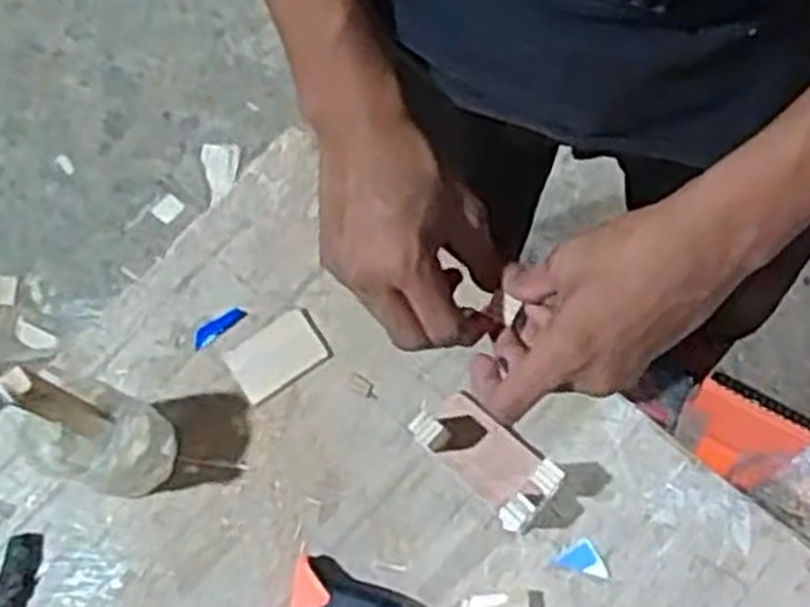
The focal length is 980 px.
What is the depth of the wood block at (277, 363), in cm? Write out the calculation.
Edge pixels: (236, 384), (317, 328)
Actual span ≈ 7.0 cm
Span in the image = sqrt((317 - 236)^2 + (384 - 328)^2) = 98 px
Distance = focal length * actual span / span in the image = 980 * 7.0 / 98 = 70.0 cm
